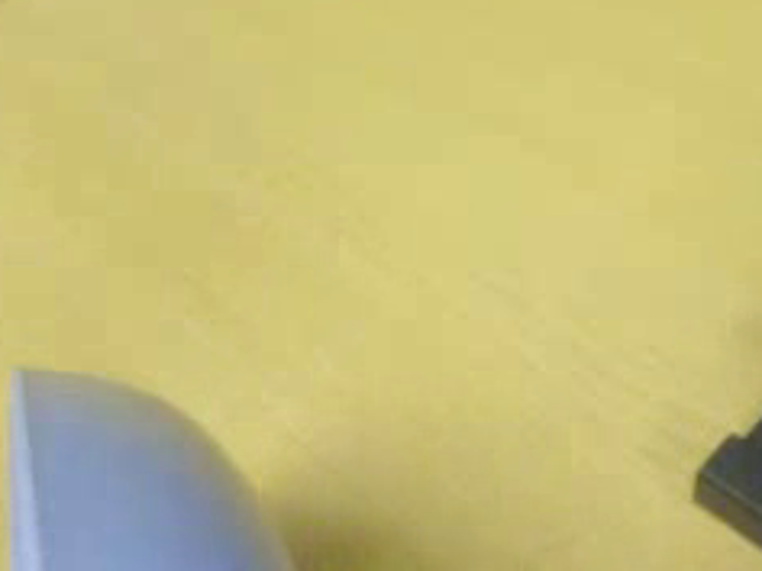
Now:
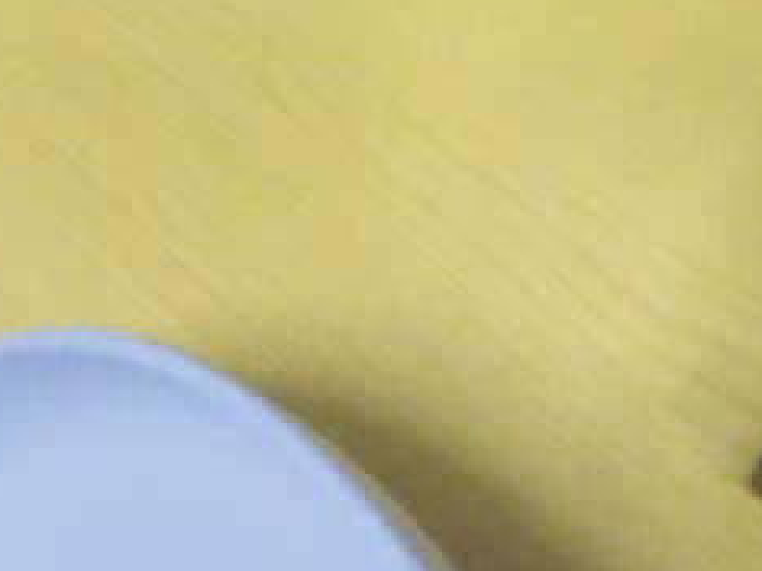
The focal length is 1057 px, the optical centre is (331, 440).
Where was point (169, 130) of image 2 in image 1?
[266, 258]
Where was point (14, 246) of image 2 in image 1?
[144, 343]
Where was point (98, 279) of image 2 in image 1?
[214, 368]
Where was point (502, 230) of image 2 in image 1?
[521, 332]
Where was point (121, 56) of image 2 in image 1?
[224, 198]
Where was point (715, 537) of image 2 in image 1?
[677, 537]
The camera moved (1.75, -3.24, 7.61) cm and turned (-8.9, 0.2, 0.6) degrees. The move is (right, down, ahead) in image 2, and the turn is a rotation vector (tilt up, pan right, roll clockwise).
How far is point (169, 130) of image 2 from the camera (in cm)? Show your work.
Same point in image 1: (266, 258)
Lens distortion: too large to triangulate
Depth by eye ≈ 25.8 cm
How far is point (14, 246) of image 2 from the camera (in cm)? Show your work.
Same point in image 1: (144, 343)
Lens distortion: too large to triangulate
Depth by eye ≈ 26.0 cm
